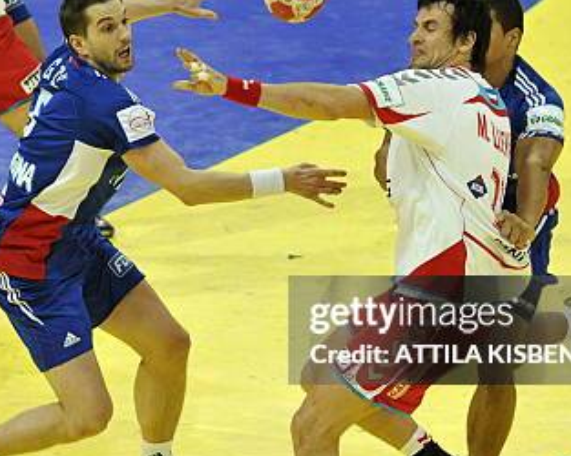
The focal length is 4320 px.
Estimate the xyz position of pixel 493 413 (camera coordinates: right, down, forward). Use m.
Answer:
(0.90, 0.80, 18.78)

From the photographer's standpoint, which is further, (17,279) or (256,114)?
(256,114)

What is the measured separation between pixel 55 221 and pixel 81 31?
83 cm

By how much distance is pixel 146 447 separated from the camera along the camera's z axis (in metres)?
19.2

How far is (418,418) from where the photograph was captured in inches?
822

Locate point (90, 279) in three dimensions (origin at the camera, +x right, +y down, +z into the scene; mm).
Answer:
(-859, 229, 19005)

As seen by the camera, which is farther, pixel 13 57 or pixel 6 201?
pixel 13 57

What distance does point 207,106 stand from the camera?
2771 centimetres

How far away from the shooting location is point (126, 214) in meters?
25.2

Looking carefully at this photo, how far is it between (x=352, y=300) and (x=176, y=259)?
171 centimetres

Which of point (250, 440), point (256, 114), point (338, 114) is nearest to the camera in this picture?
point (338, 114)

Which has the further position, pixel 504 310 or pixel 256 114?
pixel 256 114

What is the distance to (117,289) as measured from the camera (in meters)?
19.1

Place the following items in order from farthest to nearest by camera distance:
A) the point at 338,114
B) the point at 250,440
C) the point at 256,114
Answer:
1. the point at 256,114
2. the point at 250,440
3. the point at 338,114

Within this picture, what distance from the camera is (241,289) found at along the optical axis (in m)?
23.4

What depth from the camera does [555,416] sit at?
68.1ft

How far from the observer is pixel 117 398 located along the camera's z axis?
21356mm

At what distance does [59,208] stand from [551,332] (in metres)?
2.63

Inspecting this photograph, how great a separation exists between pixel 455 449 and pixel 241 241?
449cm

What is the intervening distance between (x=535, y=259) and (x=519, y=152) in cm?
69

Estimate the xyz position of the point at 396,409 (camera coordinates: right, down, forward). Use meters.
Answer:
(0.45, 0.73, 17.43)

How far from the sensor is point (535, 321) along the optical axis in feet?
64.0

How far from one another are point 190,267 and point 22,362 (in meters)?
2.03
